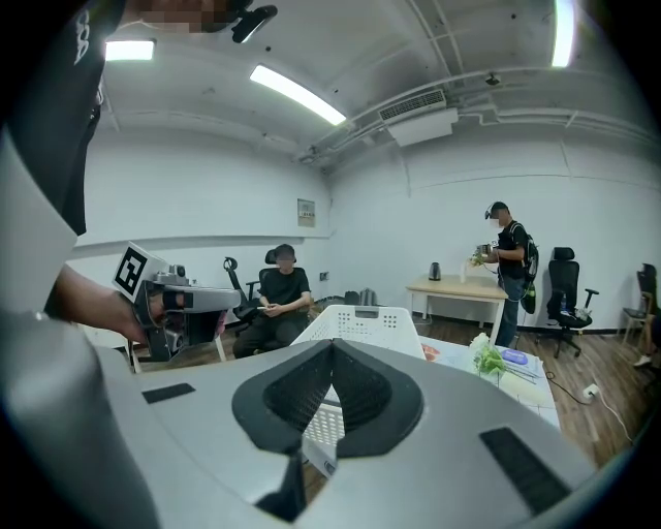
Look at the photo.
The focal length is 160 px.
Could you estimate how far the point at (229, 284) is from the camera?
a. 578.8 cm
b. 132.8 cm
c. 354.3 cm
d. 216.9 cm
d
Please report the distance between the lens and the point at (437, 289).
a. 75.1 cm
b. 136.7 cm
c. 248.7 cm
b
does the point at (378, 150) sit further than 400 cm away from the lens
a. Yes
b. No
b
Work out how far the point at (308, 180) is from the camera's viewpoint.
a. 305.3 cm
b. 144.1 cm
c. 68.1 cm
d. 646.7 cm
a
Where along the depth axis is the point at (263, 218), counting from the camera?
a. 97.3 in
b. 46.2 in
a
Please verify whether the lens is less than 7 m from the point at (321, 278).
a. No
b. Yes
b
